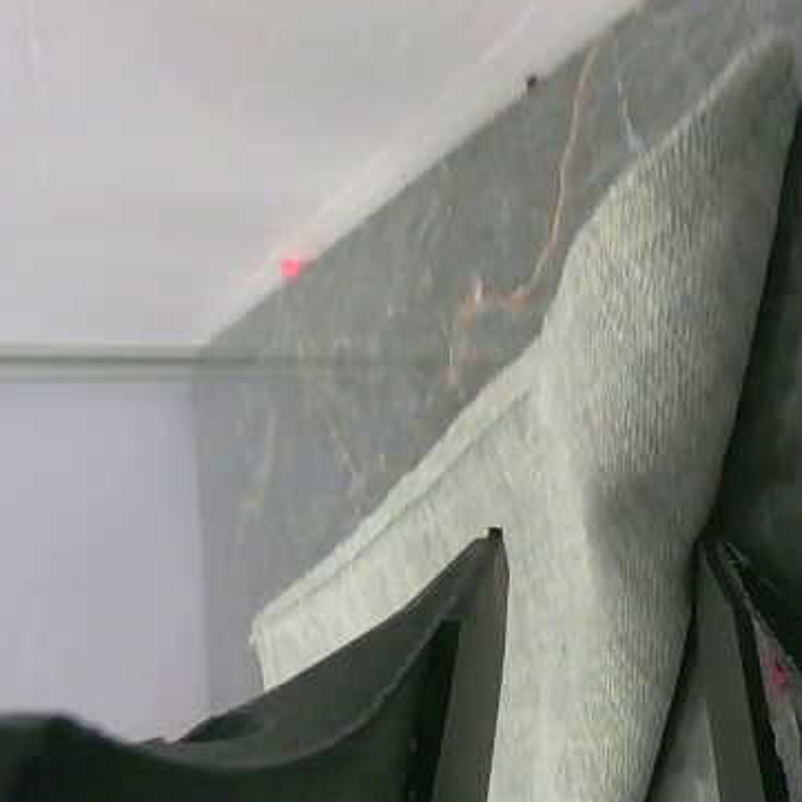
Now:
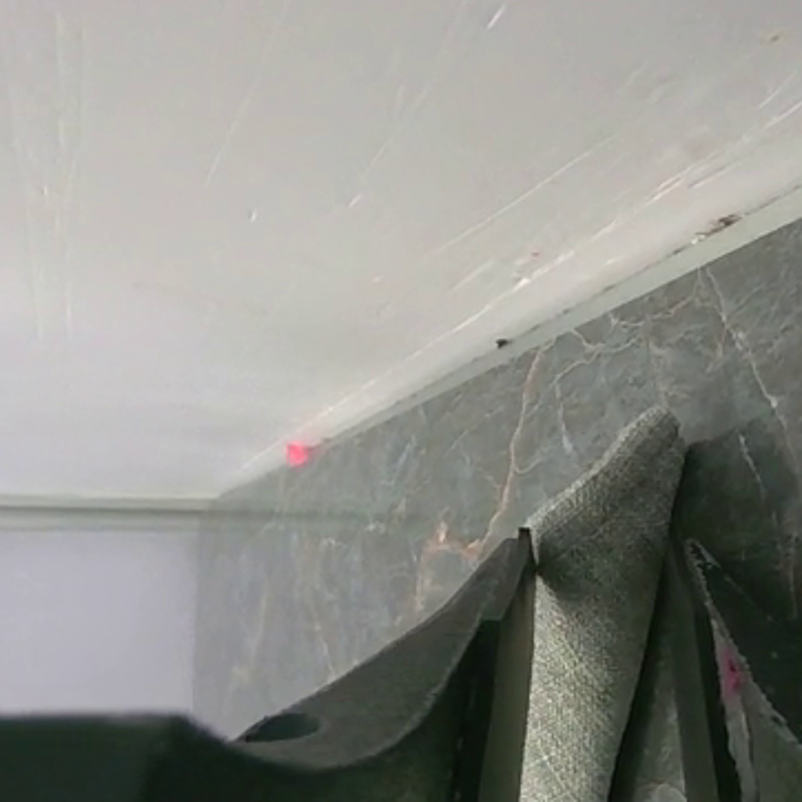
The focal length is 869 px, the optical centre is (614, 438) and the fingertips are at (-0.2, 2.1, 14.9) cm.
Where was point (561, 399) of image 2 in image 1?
[624, 95]
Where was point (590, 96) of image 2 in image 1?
out of view
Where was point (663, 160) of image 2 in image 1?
out of view
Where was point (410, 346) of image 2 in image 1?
[429, 92]
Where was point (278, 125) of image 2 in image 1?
out of view
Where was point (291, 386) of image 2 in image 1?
[291, 160]
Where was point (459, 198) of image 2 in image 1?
out of view
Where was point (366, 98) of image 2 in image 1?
out of view
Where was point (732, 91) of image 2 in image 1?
out of view
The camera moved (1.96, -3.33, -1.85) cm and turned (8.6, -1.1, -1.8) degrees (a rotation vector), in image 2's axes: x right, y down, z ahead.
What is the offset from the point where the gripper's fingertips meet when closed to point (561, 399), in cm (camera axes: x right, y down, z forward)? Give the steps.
Match in image 1: (624, 95)
Lens distortion: small
Corrected for the turn = (624, 95) rotated by (-8.6, 1.1, 1.8) degrees = (648, 239)
Disparity in y = 239 - 399 = -160 px
Pixels from centre = 239 - 438 = -199 px
Depth = (focal length × move down - pixels from centre × move ahead) / disparity = (869 × (-3.33) - (-199) × (-1.85)) / (-160) = (-2893.77 - 368.15) / (-160) = -3261.92 / (-160) = 20.4 cm
Right of the camera = (x - centre x) × depth / focal length = (561 - 614) × 20.4 / 869 = -1.2 cm
Down from the camera = (y - centre y) × depth / focal length = (399 - 438) × 20.4 / 869 = -0.9 cm
From the fingertips = (right, down, depth) - fingertips = (-1.2, -0.9, 20.4) - (-0.2, 2.1, 14.9) = (-1.0, -3.0, 5.5) cm
Between the fingers? no
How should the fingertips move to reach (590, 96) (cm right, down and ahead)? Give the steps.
Match in image 1: out of view, so can't triangulate
Estimated depth ≈ 13.1 cm
Right of the camera = (x - centre x) × depth / focal length = (590 - 614) × 13.1 / 869 = -0.4 cm
Down from the camera = (y - centre y) × depth / focal length = (96 - 438) × 13.1 / 869 = -5.2 cm
From the fingertips = (right, down, depth) - fingertips = (-0.4, -5.2, 13.1) - (-0.2, 2.1, 14.9) = (-0.2, -7.3, -1.8) cm
Between the fingers? no
